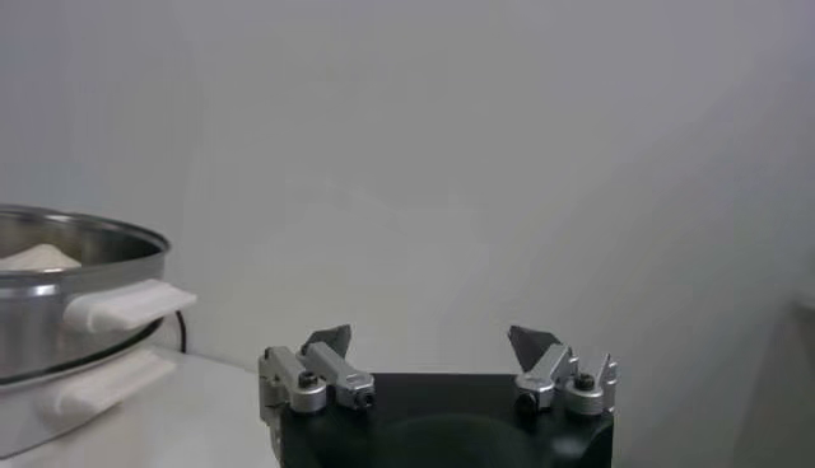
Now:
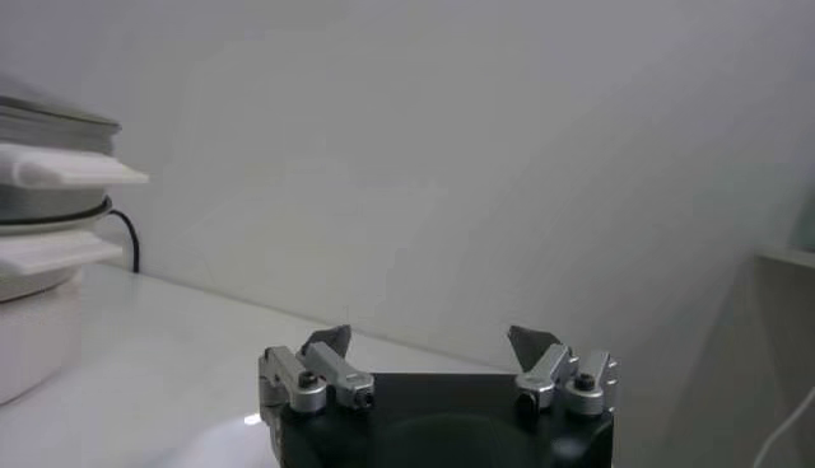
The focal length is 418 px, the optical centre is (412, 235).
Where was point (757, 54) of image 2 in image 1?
[768, 106]
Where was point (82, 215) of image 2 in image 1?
[142, 335]
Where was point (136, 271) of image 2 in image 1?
[184, 351]
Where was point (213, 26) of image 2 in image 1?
[242, 122]
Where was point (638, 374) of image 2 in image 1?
[682, 430]
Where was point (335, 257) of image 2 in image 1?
[368, 328]
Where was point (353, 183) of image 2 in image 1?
[380, 257]
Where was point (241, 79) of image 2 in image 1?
[270, 168]
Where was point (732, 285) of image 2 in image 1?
[773, 335]
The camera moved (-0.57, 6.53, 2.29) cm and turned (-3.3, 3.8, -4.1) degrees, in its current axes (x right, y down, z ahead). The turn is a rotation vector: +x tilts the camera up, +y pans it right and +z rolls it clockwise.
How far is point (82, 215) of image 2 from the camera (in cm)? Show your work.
Match in image 1: (142, 335)
Lens distortion: small
Without the rotation = (142, 335) rotated by (3.3, -3.8, 4.1) degrees = (98, 293)
Parallax in y = 293 - 215 = 78 px
Pixels from centre = 293 - 235 = 58 px
Depth = (focal length · move down - pixels from centre · move ahead) / parallax = (418 · 6.53 - 58 · 2.29) / 78 = (2729.54 - 132.82) / 78 = 2596.72 / 78 = 33.3 cm
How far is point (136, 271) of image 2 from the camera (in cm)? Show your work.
Match in image 1: (184, 351)
Lens distortion: small
Without the rotation = (184, 351) rotated by (3.3, -3.8, 4.1) degrees = (143, 312)
Parallax in y = 312 - 271 = 41 px
Pixels from centre = 312 - 235 = 77 px
Depth = (focal length · move down - pixels from centre · move ahead) / parallax = (418 · 6.53 - 77 · 2.29) / 41 = (2729.54 - 176.33) / 41 = 2553.21 / 41 = 62.3 cm
